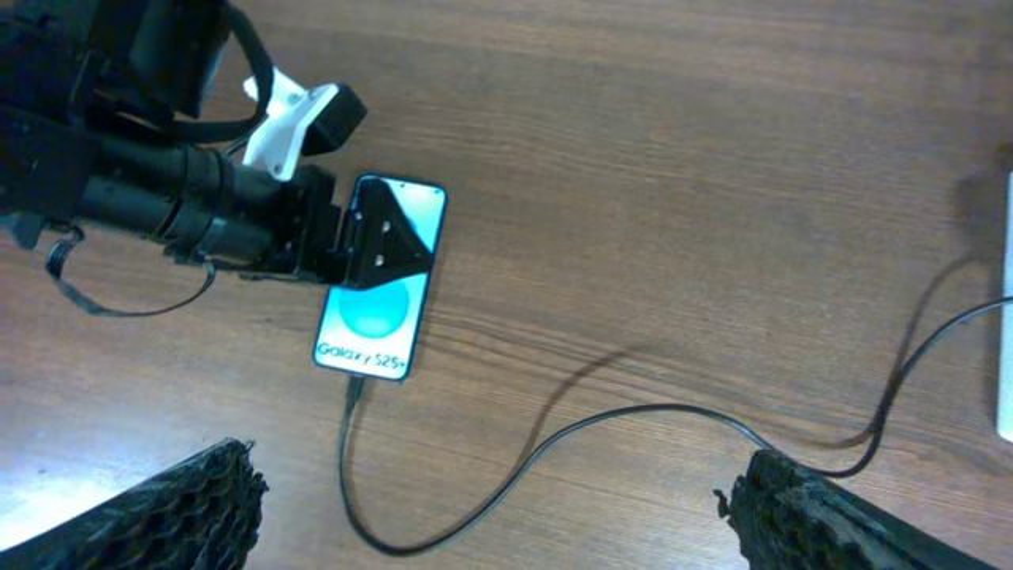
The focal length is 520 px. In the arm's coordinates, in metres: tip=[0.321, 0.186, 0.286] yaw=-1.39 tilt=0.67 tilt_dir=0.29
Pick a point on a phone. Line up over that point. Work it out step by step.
Phone: at (371, 322)
Spot straight below the gripper: (537, 425)
Offset right in the image ≈ -0.128 m
Offset up in the image ≈ 0.076 m
Image right, in the arm's axes = (cos(yaw), sin(yaw)) = (cos(-1.39), sin(-1.39)) = (0.180, -0.984)
Image up, in the arm's axes = (-sin(yaw), cos(yaw)) = (0.984, 0.180)
Move = offset right × image right + offset up × image up = -0.128 × (0.180, -0.984) + 0.076 × (0.984, 0.180) = (0.052, 0.140) m
New position = tip + move = (0.321, 0.186) + (0.052, 0.140) = (0.373, 0.326) m
Length of the move = √(0.052² + 0.140²) = 0.149 m
Lined up before the move (within 0.02 m)? 0.149 ≥ 0.02, so no
